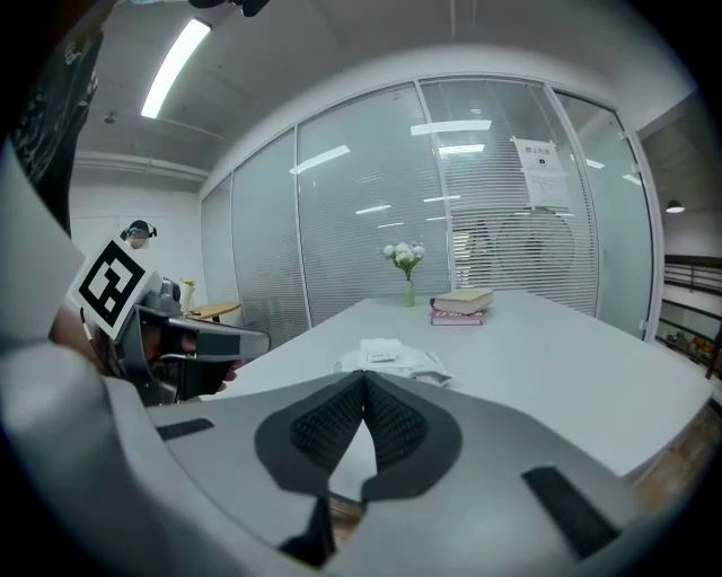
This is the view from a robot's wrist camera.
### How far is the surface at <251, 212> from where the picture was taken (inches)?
Roughly 60.8 inches.

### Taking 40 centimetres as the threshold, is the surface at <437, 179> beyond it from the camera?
Yes.

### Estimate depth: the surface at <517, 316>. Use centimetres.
It's roughly 47.7 centimetres from the lens.

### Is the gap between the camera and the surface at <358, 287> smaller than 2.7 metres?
Yes.

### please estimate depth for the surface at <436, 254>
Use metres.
Somewhere near 0.975 metres.

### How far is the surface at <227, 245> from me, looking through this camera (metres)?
Looks like 1.802 metres.

